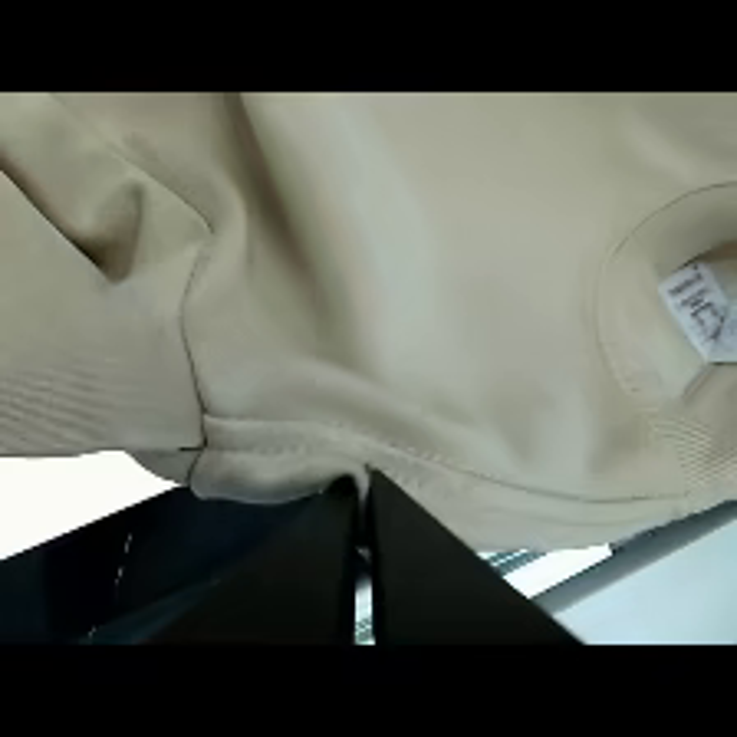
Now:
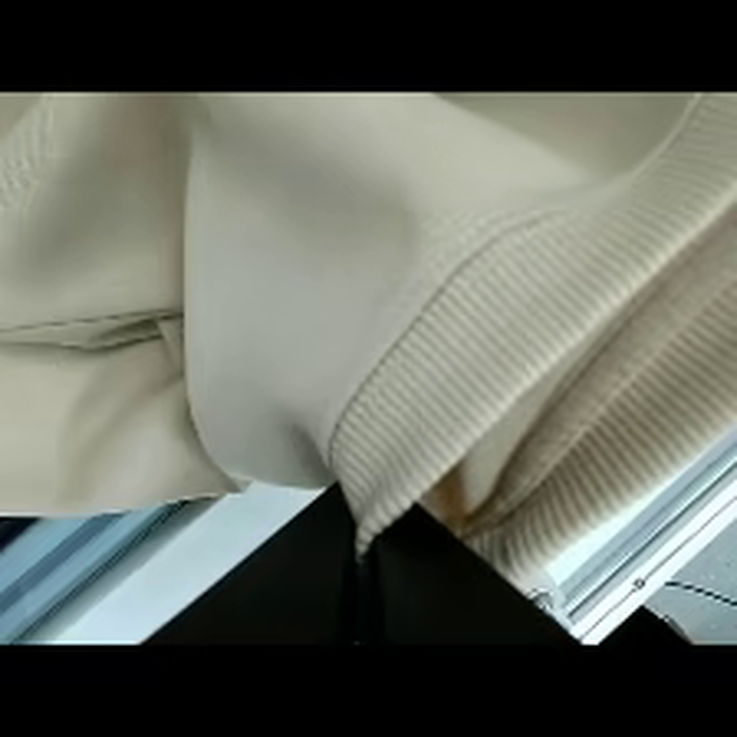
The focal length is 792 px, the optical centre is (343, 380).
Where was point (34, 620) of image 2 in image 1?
out of view
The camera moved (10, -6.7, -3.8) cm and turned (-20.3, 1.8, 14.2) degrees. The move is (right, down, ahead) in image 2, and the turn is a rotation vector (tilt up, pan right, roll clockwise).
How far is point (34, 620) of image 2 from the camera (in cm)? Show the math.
Match in image 1: out of view, so can't triangulate
Depth by eye ~ 34.7 cm
